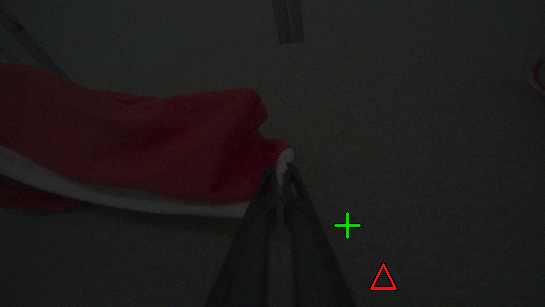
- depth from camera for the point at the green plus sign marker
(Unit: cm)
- 11.8 cm
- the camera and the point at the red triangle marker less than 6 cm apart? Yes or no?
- no
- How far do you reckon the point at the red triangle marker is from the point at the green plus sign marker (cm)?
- 2.9 cm
